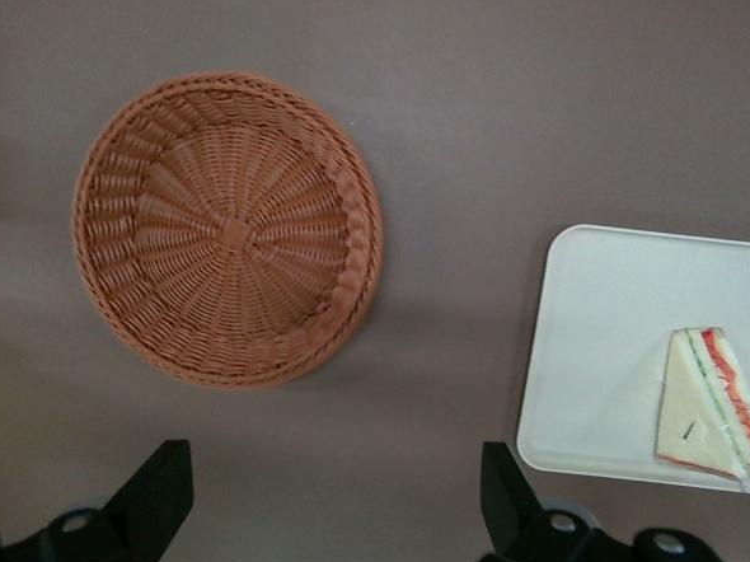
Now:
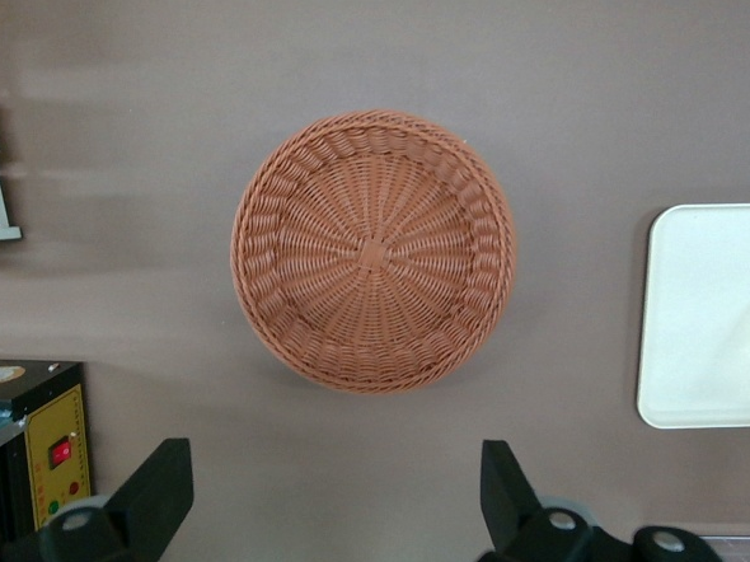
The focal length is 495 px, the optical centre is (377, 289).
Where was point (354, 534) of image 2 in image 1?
[198, 537]
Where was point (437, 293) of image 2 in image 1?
[303, 286]
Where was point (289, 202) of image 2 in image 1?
[152, 166]
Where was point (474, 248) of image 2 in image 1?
[349, 243]
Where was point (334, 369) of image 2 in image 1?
[178, 355]
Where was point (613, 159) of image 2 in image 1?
[515, 164]
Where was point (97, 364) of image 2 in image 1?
out of view
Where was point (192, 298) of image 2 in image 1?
[45, 258]
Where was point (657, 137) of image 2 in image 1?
[567, 146]
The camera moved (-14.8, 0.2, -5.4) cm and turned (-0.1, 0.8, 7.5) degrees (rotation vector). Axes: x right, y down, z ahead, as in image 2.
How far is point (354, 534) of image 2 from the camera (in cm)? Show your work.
Same point in image 1: (198, 537)
Lens distortion: small
Corrected for the turn = (198, 537) rotated by (0.1, -0.8, -7.5) degrees = (224, 559)
Disparity in x = 224 - 354 = -130 px
Pixels from centre = 224 - 377 = -153 px
Depth = (focal length · move right - pixels from centre · move ahead) / disparity = (495 · (-14.8) - (-153) · (-5.4)) / (-130) = (-7326 - 826.2) / (-130) = -8152.2 / (-130) = 62.7 cm
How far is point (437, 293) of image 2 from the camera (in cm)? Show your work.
Same point in image 1: (303, 286)
Lens distortion: small
Corrected for the turn = (303, 286) rotated by (0.1, -0.8, -7.5) degrees = (296, 295)
Disparity in x = 296 - 437 = -141 px
Pixels from centre = 296 - 377 = -81 px
Depth = (focal length · move right - pixels from centre · move ahead) / disparity = (495 · (-14.8) - (-81) · (-5.4)) / (-141) = (-7326 - 437.4) / (-141) = -7763.4 / (-141) = 55.1 cm
